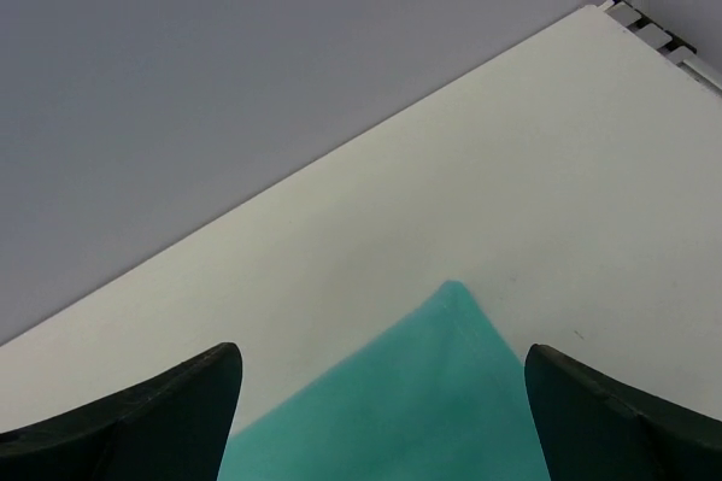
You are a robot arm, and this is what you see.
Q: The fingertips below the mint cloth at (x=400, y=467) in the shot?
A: No.
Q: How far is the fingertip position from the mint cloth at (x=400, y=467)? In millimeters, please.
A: Around 100 millimetres to the mint cloth at (x=400, y=467).
